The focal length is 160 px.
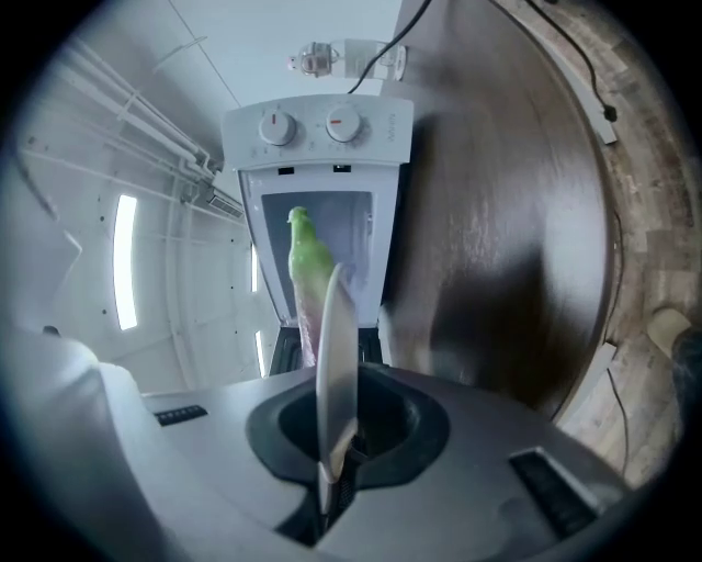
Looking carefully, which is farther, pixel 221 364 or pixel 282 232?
pixel 221 364

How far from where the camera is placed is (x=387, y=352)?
0.331 m

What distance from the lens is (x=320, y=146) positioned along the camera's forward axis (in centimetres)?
16.5

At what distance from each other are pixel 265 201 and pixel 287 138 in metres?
0.106

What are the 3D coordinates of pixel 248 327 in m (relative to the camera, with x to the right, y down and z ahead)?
(-2.681, 1.278, 3.782)

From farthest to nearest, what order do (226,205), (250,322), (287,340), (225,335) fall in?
1. (250,322)
2. (225,335)
3. (226,205)
4. (287,340)

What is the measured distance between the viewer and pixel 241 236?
3490 millimetres

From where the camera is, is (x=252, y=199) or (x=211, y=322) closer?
(x=252, y=199)

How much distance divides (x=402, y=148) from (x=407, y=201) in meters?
0.072

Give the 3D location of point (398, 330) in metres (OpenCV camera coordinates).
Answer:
(0.079, 0.091, 0.272)

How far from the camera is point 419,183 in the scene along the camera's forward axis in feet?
0.581

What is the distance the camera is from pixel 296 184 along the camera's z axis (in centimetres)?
21.6

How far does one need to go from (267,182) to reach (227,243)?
3.858m

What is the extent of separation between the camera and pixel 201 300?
2346mm

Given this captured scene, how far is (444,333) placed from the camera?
13.9 cm

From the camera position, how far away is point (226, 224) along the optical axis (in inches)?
115.31

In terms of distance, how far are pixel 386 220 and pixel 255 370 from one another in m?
5.273
